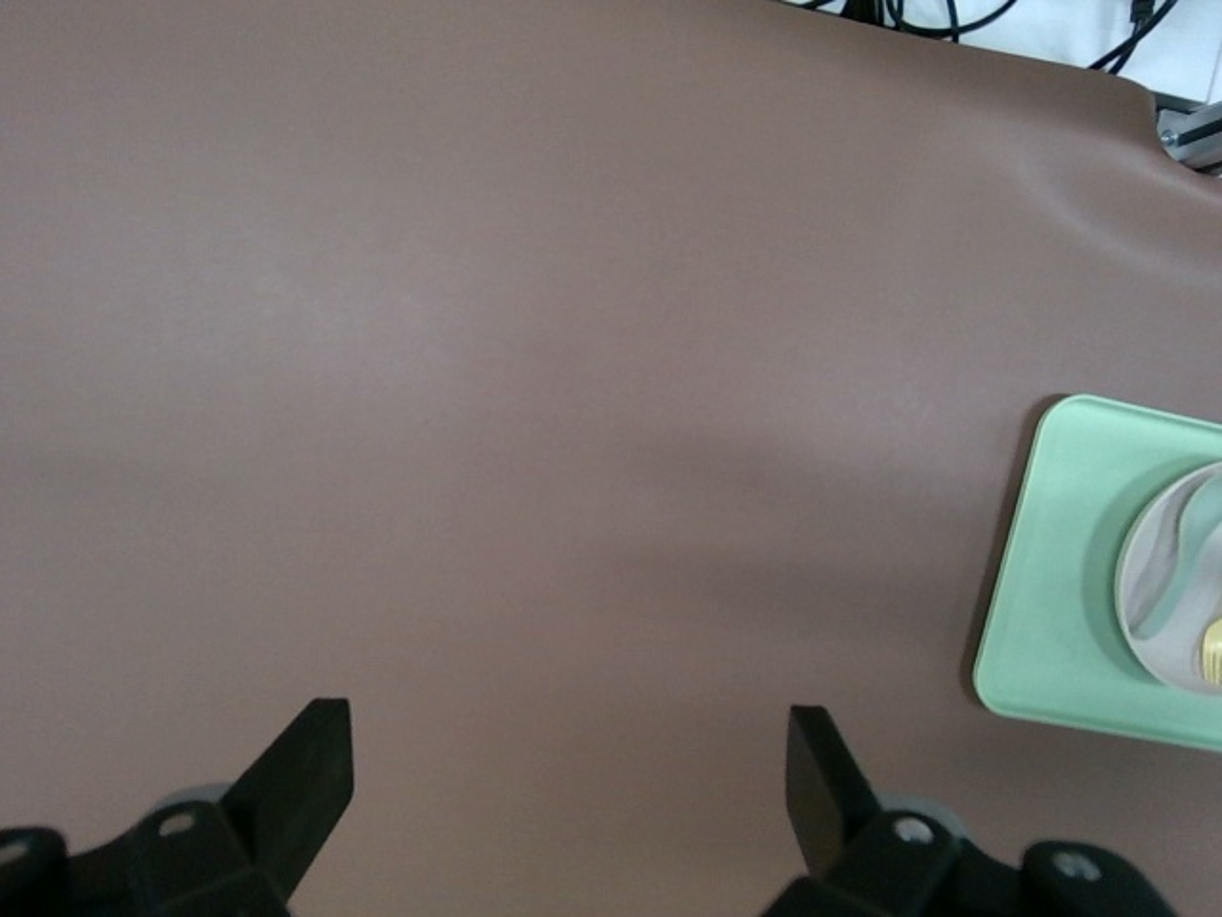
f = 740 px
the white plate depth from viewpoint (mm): 590
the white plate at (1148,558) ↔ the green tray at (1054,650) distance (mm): 103
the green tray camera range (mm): 604
